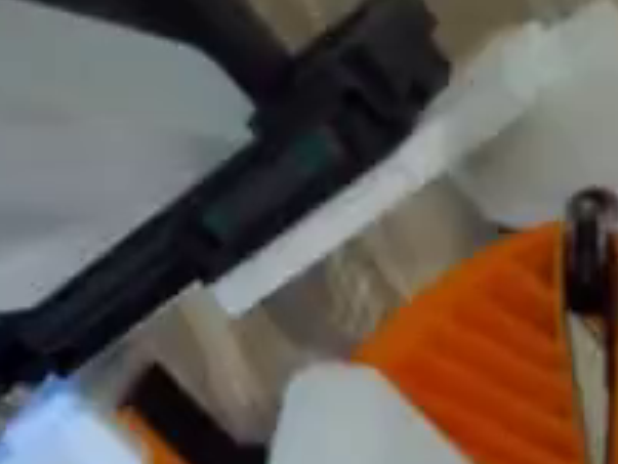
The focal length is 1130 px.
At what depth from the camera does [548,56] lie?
19.6 cm

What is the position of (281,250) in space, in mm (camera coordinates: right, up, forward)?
(-4, -3, 210)

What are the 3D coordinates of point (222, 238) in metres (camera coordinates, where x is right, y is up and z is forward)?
(-0.014, -0.001, 0.209)

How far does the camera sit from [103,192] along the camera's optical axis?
194 mm

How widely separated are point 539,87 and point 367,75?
0.030 metres

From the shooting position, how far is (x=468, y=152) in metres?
0.204

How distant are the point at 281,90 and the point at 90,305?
55 mm

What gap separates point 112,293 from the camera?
0.223 meters

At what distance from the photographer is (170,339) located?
0.449 meters

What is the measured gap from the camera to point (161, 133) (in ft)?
0.611

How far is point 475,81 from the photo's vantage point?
7.93 inches

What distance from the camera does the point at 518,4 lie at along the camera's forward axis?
374 millimetres

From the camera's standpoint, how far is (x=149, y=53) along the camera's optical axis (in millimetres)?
192

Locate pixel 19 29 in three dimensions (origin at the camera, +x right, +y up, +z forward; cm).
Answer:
(-3.7, 2.7, 16.4)
